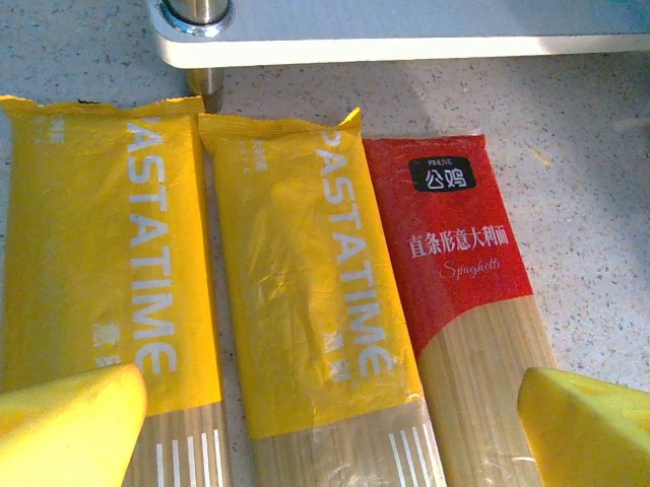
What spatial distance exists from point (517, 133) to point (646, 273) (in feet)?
0.44

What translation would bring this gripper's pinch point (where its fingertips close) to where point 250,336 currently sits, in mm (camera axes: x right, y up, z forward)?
(-35, -8, 86)

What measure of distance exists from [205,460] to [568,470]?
13.3 centimetres

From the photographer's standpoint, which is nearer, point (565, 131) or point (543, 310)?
point (543, 310)

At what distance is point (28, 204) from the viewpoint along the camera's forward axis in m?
0.17

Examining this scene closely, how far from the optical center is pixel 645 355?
0.837 feet

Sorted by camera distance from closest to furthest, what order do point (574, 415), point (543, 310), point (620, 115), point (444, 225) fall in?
point (574, 415) < point (444, 225) < point (543, 310) < point (620, 115)

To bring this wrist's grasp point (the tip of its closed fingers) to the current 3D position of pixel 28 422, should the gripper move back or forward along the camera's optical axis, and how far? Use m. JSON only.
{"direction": "back", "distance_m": 0.027}

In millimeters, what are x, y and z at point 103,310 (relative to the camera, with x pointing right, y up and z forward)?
(-89, -27, 158)

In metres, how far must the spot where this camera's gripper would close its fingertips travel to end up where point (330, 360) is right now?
0.09

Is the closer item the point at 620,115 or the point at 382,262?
the point at 382,262

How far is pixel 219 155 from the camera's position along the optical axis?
7.86 inches

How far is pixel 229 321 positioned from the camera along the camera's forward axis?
0.19 meters

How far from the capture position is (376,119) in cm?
25.5

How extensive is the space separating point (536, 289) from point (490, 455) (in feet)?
0.36

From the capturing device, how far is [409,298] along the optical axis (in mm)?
201

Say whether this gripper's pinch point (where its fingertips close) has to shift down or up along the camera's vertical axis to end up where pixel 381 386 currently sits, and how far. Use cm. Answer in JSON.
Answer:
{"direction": "down", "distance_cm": 3.1}

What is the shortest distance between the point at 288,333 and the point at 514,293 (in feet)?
0.40

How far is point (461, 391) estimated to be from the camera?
190 millimetres

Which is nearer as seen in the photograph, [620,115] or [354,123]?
[354,123]

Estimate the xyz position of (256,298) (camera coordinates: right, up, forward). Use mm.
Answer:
(-31, -26, 181)

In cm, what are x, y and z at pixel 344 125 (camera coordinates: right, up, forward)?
(1.1, 6.4, 21.6)

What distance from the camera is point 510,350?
0.654 ft

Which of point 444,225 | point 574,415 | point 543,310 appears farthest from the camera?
point 543,310

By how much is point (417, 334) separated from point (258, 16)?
16.7cm

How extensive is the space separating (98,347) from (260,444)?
0.08 metres

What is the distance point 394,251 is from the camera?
0.678 feet
